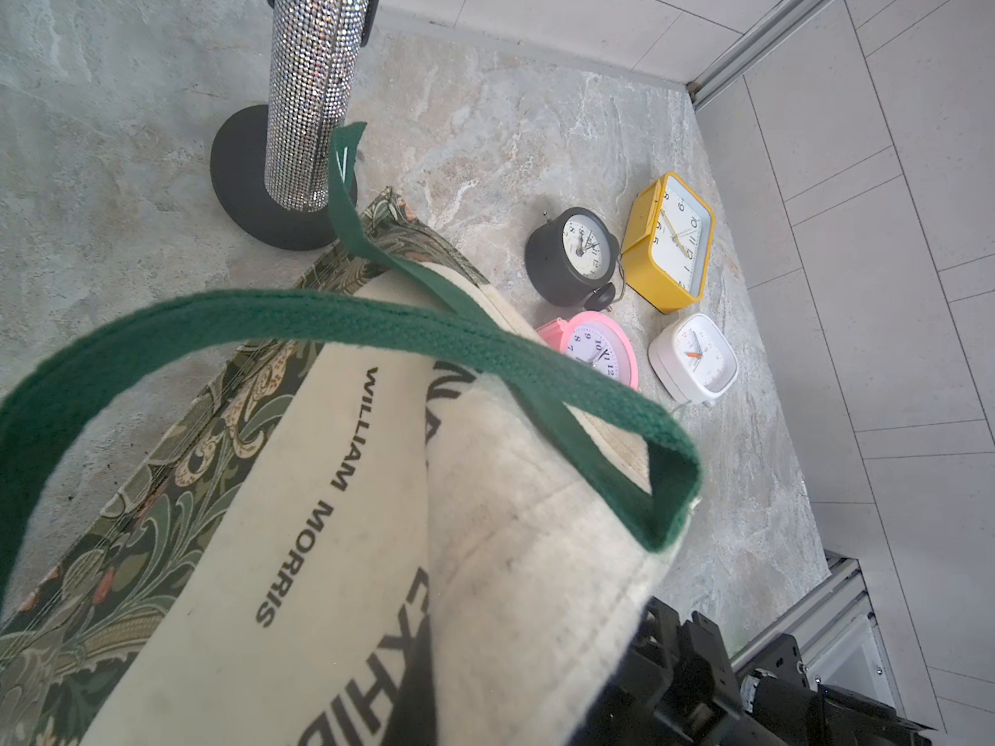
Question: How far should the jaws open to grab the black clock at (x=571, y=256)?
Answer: 3.9 inches

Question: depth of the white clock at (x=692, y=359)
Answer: 20.3 inches

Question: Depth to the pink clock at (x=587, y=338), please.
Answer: 17.3 inches

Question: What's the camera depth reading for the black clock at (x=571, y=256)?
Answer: 17.3 inches

